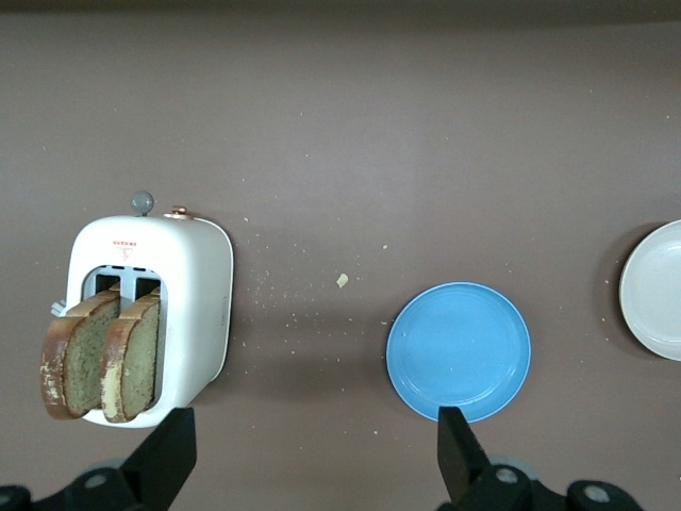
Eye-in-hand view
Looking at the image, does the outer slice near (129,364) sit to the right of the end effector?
no

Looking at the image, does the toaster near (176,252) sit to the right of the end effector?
no

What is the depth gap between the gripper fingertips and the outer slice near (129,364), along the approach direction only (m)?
0.198 meters

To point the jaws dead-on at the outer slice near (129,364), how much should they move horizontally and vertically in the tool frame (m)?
left by 0.182 meters, down by 0.049 meters

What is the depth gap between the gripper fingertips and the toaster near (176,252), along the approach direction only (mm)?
258 millimeters

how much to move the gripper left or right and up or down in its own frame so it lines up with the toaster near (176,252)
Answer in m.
left by 0.161 meters, up by 0.047 meters

